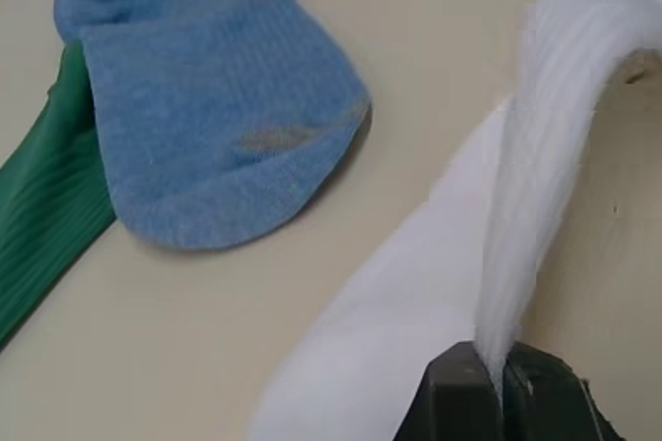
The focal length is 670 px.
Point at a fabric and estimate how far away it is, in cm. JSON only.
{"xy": [230, 104], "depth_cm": 21.1}
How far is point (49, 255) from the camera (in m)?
0.20
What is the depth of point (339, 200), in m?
0.19
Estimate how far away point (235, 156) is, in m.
0.20
